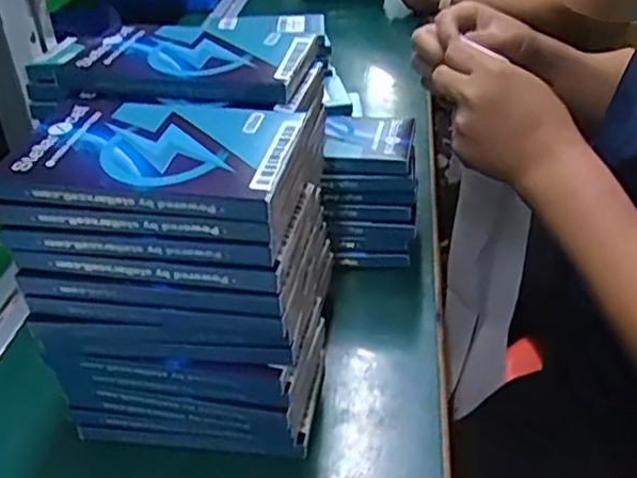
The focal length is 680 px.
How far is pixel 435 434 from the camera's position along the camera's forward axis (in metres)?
0.405

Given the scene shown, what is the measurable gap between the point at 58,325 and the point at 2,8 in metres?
0.253

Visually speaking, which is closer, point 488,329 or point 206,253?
point 206,253

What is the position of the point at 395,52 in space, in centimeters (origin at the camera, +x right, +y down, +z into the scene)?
(12.3, -29.8, 108.4)

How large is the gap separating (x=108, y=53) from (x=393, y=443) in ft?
0.925

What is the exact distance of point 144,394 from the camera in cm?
37.7

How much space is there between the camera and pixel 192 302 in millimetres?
334

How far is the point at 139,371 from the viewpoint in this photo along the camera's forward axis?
1.201ft

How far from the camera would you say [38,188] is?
12.43 inches

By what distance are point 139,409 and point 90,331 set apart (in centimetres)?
5.9

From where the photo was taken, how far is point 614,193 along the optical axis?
45.3 centimetres

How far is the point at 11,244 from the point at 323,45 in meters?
0.513

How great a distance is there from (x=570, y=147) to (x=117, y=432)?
0.345 metres

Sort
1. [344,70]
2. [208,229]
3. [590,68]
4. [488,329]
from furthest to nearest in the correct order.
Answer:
[344,70] → [488,329] → [590,68] → [208,229]

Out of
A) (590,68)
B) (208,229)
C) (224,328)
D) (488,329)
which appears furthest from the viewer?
(488,329)

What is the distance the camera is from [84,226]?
32.1 cm

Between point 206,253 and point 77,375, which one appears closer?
point 206,253

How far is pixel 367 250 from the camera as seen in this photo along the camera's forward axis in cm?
53.1

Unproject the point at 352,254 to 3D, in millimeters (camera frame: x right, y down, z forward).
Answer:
(27, 12, 531)

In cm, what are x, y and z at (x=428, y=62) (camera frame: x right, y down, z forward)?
(9.5, -15.3, 58.6)

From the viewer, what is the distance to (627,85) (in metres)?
0.547

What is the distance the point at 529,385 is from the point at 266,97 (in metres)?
0.456

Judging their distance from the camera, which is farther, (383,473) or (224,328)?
(383,473)
